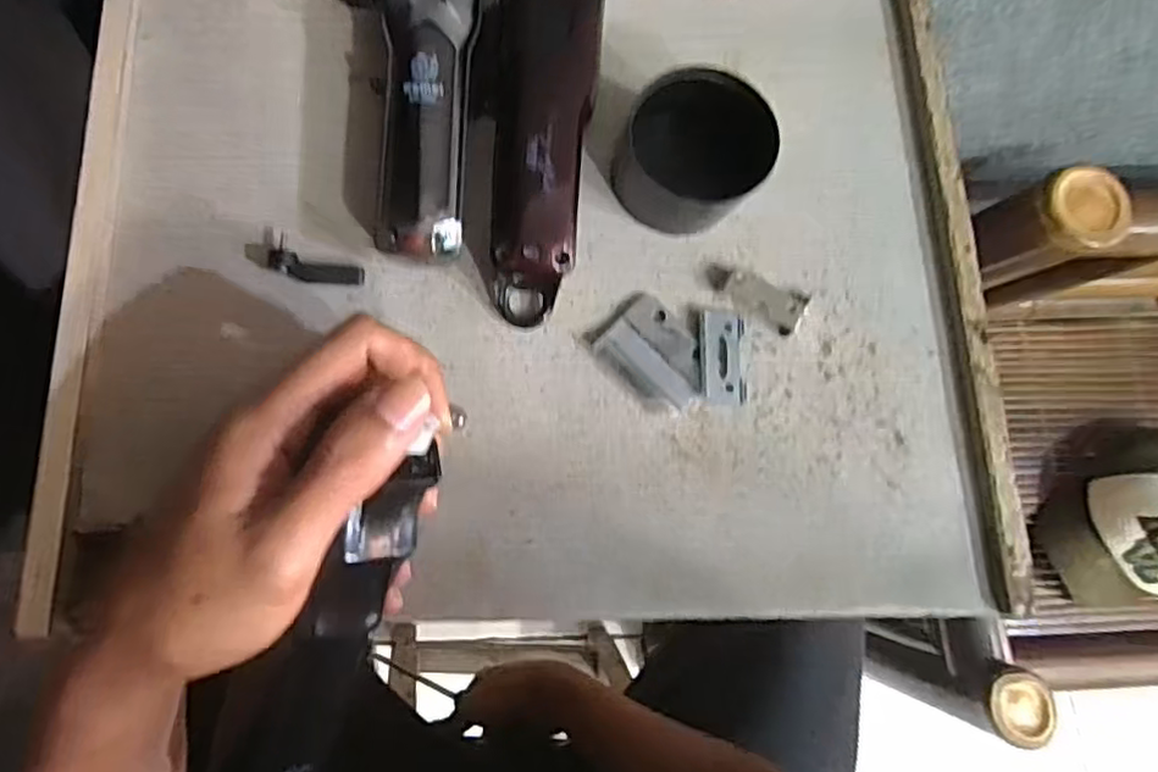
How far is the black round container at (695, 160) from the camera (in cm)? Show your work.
Endpoints: (614, 150), (779, 150)
Actual size ≈ 7.3 cm
Apparent size = 779 - 614 = 165 px
Focal length ≈ 730 px
Distance from the camera = focal length * actual size / apparent size = 730 * 7.3 / 165 = 32.3 cm
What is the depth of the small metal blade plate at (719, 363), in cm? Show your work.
Endpoints: (720, 310), (723, 405)
Actual size ≈ 4.1 cm
Apparent size = sqrt((723 - 720)^2 + (405 - 310)^2) = 95 px
Distance from the camera = focal length * actual size / apparent size = 730 * 4.1 / 95 = 31.5 cm
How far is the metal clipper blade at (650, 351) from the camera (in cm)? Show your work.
Endpoints: (611, 313), (698, 400)
Actual size ≈ 5.3 cm
Apparent size = sqrt((698 - 611)^2 + (400 - 313)^2) = 123 px
Distance from the camera = focal length * actual size / apparent size = 730 * 5.3 / 123 = 31.5 cm
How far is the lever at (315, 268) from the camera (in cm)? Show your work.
Endpoints: (266, 259), (365, 281)
Actual size ≈ 4.5 cm
Apparent size = sqrt((365 - 266)^2 + (281 - 259)^2) = 101 px
Distance from the camera = focal length * actual size / apparent size = 730 * 4.5 / 101 = 32.5 cm
